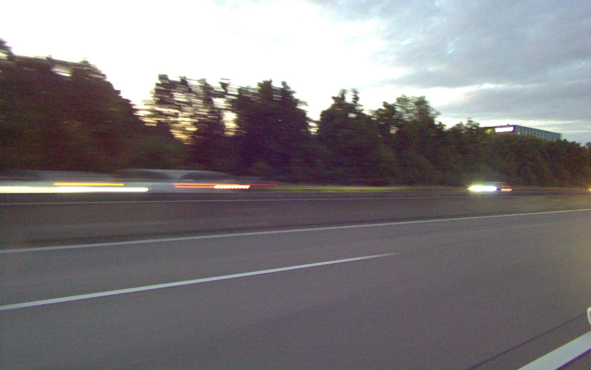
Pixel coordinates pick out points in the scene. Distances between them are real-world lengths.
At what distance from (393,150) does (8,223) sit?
47601 millimetres

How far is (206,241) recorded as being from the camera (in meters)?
7.69

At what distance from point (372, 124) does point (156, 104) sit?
3361 centimetres

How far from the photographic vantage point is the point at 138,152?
31041 mm

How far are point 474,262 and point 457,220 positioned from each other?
777 centimetres

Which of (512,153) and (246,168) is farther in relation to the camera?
(512,153)

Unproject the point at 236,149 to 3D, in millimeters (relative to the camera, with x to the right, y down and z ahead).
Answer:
(-7052, -4081, 38781)

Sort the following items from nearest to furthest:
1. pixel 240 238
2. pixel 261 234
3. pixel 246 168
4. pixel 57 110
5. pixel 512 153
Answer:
1. pixel 240 238
2. pixel 261 234
3. pixel 57 110
4. pixel 246 168
5. pixel 512 153

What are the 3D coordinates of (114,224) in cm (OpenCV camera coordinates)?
(-438, 91, 784)

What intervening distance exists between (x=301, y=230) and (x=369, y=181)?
38.2 m

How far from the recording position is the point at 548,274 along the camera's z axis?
553 cm

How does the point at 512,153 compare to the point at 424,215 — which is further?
the point at 512,153

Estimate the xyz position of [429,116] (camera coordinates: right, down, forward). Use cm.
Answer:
(2165, -1063, 5320)

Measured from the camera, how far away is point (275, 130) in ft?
140

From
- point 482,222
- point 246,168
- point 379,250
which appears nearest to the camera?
point 379,250

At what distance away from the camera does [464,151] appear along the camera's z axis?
6558 centimetres

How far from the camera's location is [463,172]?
6084 cm

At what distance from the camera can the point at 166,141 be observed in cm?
3379

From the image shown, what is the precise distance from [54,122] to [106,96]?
4.84 meters

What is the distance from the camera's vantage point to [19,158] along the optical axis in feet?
84.1

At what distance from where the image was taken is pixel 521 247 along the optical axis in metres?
7.73

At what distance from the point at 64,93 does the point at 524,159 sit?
8642 cm

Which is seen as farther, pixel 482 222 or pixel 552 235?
pixel 482 222
